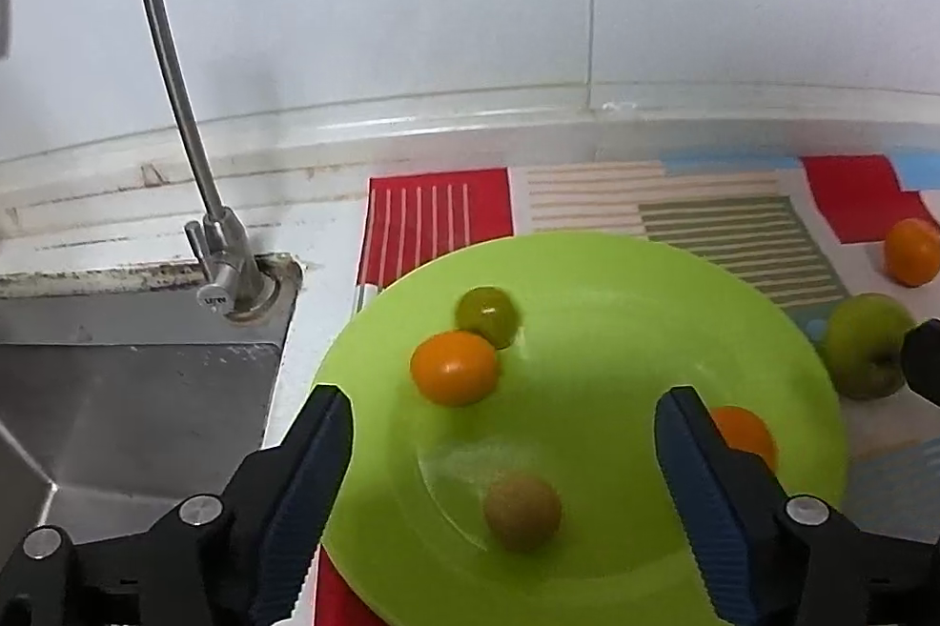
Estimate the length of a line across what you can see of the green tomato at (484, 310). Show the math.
Actual size: about 3.0 cm
Opposite edges: (459, 298), (518, 328)
Size in the image = sqrt((518 - 459)^2 + (328 - 298)^2) = 66 px
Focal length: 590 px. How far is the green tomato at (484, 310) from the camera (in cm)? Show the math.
Distance = focal length * actual size / size in the image = 590 * 3.0 / 66 = 26.8 cm
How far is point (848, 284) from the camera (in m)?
0.297
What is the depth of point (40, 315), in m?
0.317
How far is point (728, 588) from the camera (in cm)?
7.2
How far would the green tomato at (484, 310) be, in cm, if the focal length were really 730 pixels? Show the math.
Distance = focal length * actual size / size in the image = 730 * 3.0 / 66 = 33.2 cm
